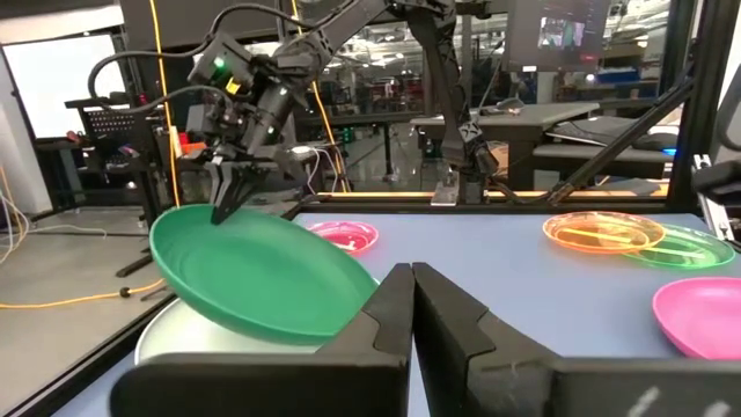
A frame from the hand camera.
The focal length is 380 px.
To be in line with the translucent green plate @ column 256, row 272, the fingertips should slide 5.7 inches to the left.
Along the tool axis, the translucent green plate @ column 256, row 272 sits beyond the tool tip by 11.1 inches.
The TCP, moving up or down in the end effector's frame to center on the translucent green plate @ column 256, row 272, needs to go 6.1 inches down.
